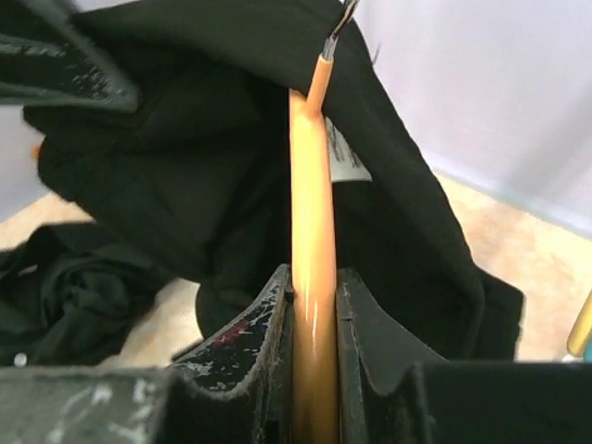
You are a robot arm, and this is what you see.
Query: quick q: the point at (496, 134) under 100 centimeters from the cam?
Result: yes
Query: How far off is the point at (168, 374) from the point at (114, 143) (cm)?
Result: 20.8
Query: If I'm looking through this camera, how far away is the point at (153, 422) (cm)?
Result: 3.3
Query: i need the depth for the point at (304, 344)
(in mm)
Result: 115
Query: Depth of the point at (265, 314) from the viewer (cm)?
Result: 10.3
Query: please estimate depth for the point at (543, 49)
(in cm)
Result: 60.4
